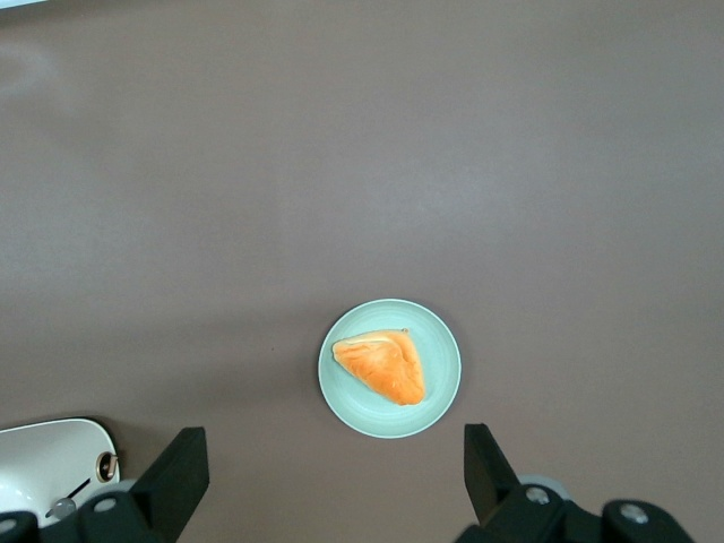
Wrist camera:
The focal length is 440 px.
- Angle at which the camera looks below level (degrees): 87°
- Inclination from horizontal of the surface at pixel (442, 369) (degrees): 6°
